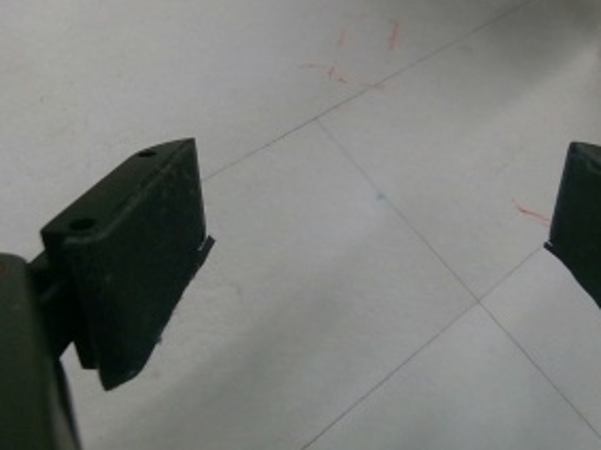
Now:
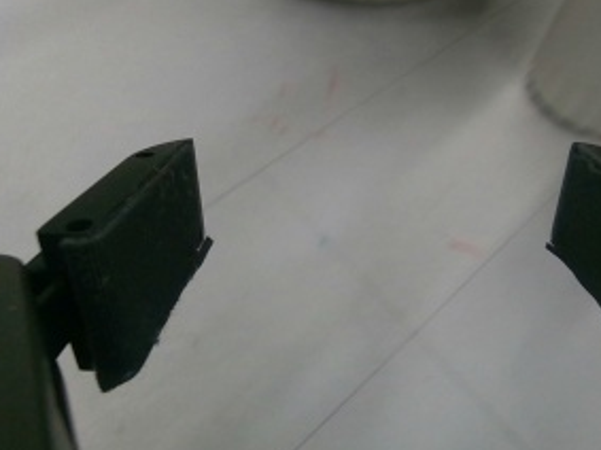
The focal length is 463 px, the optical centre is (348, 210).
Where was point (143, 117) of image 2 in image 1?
[193, 57]
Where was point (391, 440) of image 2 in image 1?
[449, 413]
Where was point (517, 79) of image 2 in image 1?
[596, 43]
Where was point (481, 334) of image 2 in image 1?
[550, 308]
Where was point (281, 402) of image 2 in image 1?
[329, 361]
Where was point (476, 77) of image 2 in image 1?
[550, 39]
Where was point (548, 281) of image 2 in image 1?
out of view
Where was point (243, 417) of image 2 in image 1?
[287, 373]
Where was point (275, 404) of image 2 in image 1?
[322, 363]
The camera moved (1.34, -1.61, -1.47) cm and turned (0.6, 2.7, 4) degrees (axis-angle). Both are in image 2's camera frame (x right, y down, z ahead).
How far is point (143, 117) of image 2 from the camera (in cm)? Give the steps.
In image 1: (193, 57)
Lens distortion: small
Without the rotation = (193, 57) rotated by (-0.6, -2.7, -4) degrees = (159, 72)
Shift in y = 72 - 117 = -45 px
Pixels from centre = 72 - 210 = -138 px
Depth = (focal length * move down - pixels from centre * move ahead) / shift = (463 * (-1.61) - (-138) * (-1.47)) / (-45) = (-745.43 - 202.86) / (-45) = -948.29 / (-45) = 21.1 cm
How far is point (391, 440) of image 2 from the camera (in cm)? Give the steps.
In image 1: (449, 413)
Lens distortion: small
Without the rotation = (449, 413) rotated by (-0.6, -2.7, -4) degrees = (441, 410)
Shift in x = 441 - 391 = 50 px
Pixels from centre = 441 - 348 = 93 px
Depth = (focal length * move right - pixels from centre * move ahead) / shift = (463 * 1.34 - 93 * (-1.47)) / 50 = (620.42 - (-136.71)) / 50 = 757.13 / 50 = 15.1 cm
